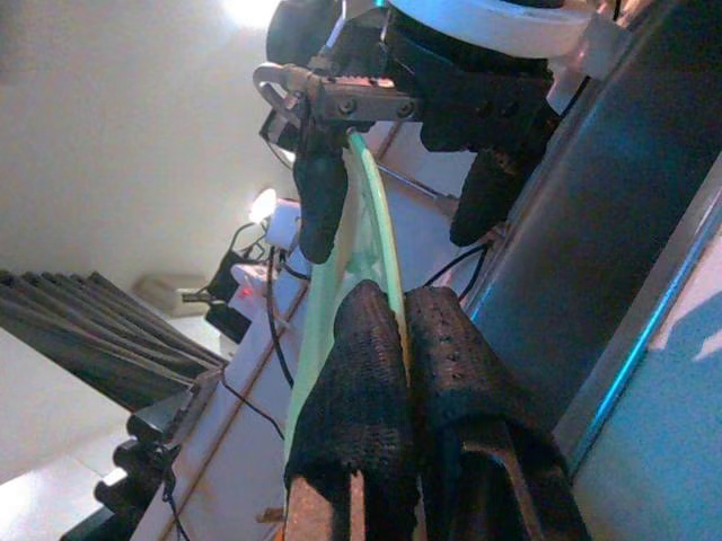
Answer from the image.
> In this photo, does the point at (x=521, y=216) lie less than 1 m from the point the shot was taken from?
yes
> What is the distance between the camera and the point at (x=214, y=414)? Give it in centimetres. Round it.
65 cm
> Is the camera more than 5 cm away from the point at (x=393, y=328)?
yes
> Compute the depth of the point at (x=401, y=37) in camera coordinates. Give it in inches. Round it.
6 in
